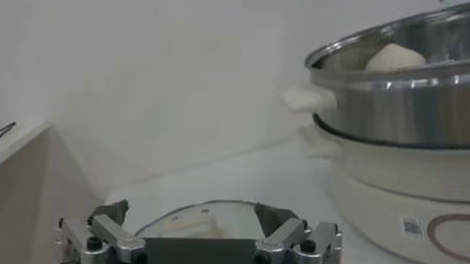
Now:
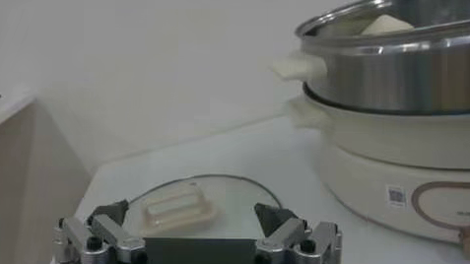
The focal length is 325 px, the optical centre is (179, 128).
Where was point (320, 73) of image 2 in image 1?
[330, 104]
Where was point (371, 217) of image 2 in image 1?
[387, 247]
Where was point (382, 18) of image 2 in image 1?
[389, 47]
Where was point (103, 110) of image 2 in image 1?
[116, 136]
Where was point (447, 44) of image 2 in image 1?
[456, 81]
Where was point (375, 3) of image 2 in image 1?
[382, 31]
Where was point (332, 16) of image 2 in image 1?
[339, 45]
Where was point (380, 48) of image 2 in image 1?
[389, 83]
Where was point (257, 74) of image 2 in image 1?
[267, 99]
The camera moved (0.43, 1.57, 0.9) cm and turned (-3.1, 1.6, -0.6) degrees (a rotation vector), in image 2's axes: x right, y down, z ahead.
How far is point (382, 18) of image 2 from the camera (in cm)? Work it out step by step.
Match in image 1: (389, 47)
Lens distortion: small
Corrected for the turn = (389, 47) rotated by (3.1, -1.6, 0.6) degrees = (380, 32)
Disparity in y = 32 - 18 = 14 px
Pixels from centre = 32 - 128 = -96 px
Depth = (focal length * move down - pixels from centre * move ahead) / disparity = (325 * 1.57 - (-96) * 0.9) / 14 = (510.25 - (-86.4)) / 14 = 596.65 / 14 = 42.6 cm
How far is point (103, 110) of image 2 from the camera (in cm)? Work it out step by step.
Match in image 1: (116, 136)
Lens distortion: small
Corrected for the turn = (116, 136) rotated by (3.1, -1.6, 0.6) degrees = (107, 118)
Disparity in y = 118 - 110 = 8 px, too small to triangulate
Estimated depth ~ 71.7 cm
